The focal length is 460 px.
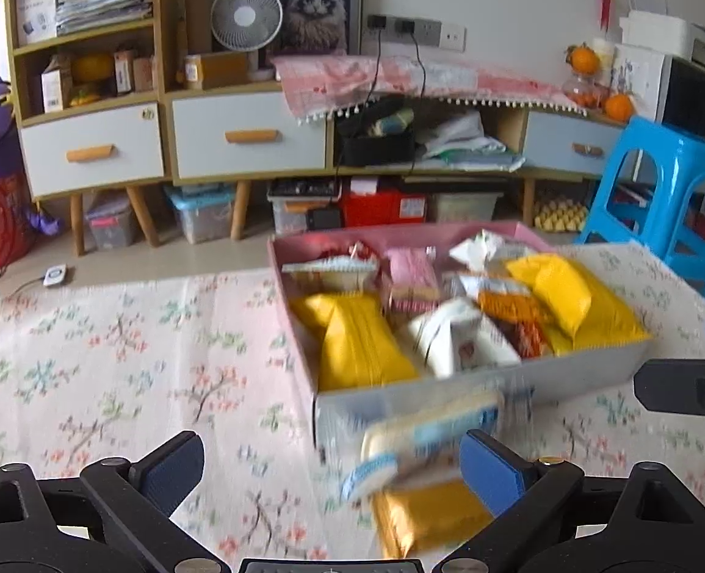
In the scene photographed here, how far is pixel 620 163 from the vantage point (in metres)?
1.118

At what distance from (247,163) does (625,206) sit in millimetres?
1152

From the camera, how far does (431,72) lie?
1078 millimetres

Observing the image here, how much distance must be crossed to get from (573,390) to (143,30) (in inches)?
48.80

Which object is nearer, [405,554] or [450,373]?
[405,554]

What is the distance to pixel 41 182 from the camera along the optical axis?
924 mm

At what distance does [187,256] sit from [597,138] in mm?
1232

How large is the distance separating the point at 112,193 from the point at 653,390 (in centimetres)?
124.9

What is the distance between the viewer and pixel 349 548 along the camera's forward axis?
201 millimetres

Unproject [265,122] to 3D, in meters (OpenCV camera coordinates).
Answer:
(-0.201, -0.389, 1.012)

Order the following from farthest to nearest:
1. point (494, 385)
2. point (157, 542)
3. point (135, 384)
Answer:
point (135, 384), point (494, 385), point (157, 542)

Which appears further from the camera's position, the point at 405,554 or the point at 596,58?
the point at 596,58

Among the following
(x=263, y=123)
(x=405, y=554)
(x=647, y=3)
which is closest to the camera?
(x=405, y=554)

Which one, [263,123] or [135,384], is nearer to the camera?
[135,384]

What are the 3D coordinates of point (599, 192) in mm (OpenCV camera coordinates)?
(731, -291, 1192)

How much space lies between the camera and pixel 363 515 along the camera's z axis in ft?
0.716

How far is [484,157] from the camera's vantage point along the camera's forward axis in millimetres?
1164

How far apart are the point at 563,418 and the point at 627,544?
0.814 feet

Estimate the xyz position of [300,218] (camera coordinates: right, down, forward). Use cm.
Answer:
(-13.4, -17.9, 118.0)

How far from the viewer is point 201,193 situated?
112.3cm

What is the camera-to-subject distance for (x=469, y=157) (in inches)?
45.56

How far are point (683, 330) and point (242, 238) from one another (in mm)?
1048

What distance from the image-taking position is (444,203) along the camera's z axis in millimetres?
1255
